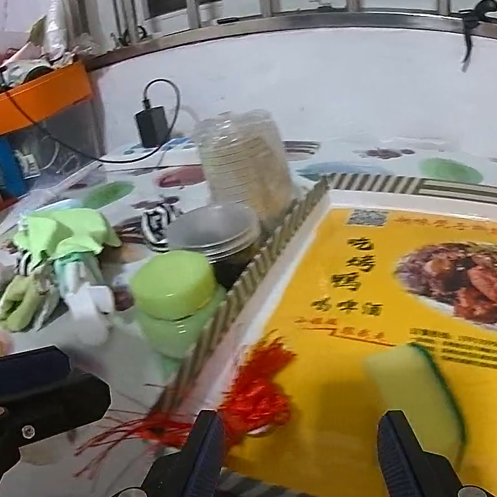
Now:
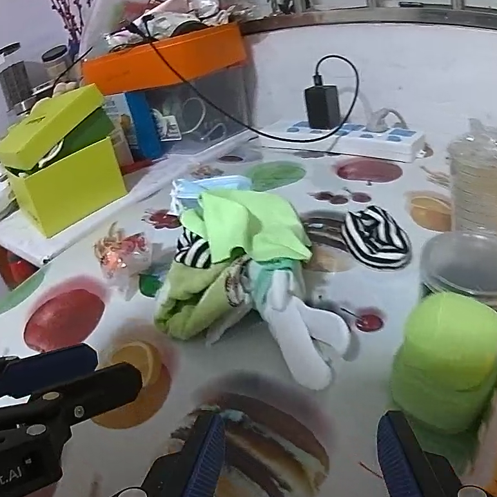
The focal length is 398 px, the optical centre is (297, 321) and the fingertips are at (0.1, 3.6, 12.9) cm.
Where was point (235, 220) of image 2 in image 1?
[47, 231]
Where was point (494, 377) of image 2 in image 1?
[211, 310]
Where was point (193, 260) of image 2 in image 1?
[25, 270]
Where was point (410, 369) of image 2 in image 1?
[150, 317]
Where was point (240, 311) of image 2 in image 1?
[50, 299]
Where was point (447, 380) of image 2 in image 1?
[167, 317]
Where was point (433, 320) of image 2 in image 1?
[153, 273]
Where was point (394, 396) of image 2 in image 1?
[153, 343]
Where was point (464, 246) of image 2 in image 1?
[205, 216]
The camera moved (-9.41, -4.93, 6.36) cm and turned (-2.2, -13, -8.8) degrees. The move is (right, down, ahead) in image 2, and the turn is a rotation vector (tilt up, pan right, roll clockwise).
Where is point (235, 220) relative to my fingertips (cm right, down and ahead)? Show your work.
Match in image 1: (47, 231)
Lens distortion: too large to triangulate
Estimated depth ~ 28.0 cm
Right of the camera ~ -4.5 cm
Down from the camera ~ -7.4 cm
From the fingertips = (right, down, depth) - fingertips = (-4.5, -7.4, 28.0) - (0.1, 3.6, 12.9) = (-4.6, -11.0, 15.1) cm
Would the fingertips close on that exact spot? no
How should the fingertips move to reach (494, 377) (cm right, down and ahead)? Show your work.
Match in image 1: (211, 310)
Lens distortion: too large to triangulate
Estimated depth ~ 17.7 cm
Right of the camera ~ 9.7 cm
Down from the camera ~ 2.7 cm
From the fingertips = (right, down, depth) - fingertips = (9.7, 2.7, 17.7) - (0.1, 3.6, 12.9) = (9.6, -0.9, 4.8) cm
Would the fingertips close on that exact spot? no
